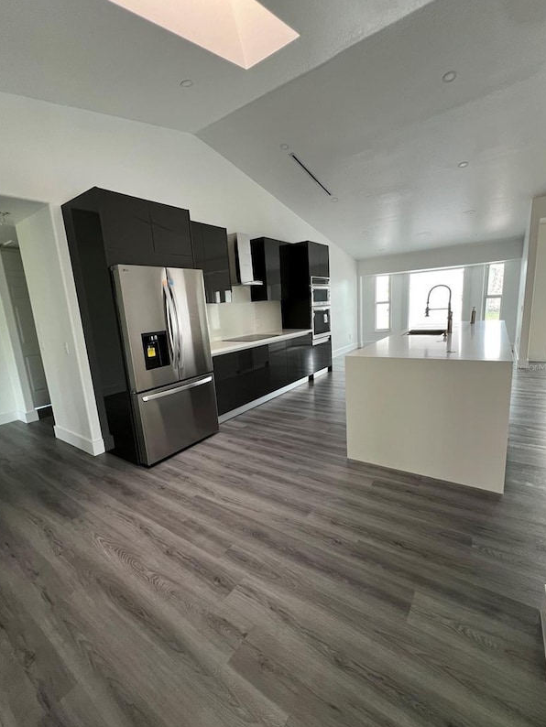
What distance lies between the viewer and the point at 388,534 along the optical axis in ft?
6.05

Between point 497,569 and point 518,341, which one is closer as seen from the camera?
point 497,569

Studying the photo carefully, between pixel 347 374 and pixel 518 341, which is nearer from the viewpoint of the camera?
pixel 347 374

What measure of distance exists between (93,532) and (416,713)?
189 centimetres

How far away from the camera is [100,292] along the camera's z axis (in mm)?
2640

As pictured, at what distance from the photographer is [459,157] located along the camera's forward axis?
383 centimetres

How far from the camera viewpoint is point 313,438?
3221 millimetres

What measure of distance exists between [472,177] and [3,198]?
5.25 m

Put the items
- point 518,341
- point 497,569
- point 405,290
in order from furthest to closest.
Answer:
point 405,290 → point 518,341 → point 497,569

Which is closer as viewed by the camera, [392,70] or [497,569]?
[497,569]

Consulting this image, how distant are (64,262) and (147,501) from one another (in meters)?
2.20

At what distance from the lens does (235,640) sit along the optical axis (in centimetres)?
130

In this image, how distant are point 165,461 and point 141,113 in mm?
3369

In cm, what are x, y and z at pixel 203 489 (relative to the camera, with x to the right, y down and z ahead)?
(-53, 97, 240)

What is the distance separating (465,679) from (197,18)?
3.92m

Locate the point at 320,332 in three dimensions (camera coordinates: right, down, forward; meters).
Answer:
(0.85, -0.55, 5.75)

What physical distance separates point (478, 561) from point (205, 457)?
6.96ft

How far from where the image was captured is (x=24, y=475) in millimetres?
2740

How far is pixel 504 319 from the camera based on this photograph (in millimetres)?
8222

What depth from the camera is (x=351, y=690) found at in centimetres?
111

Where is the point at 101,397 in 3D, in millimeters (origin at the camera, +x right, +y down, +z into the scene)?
(-1675, 337, 3021)

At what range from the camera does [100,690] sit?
1.14 m

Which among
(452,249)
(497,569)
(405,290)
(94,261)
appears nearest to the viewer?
(497,569)
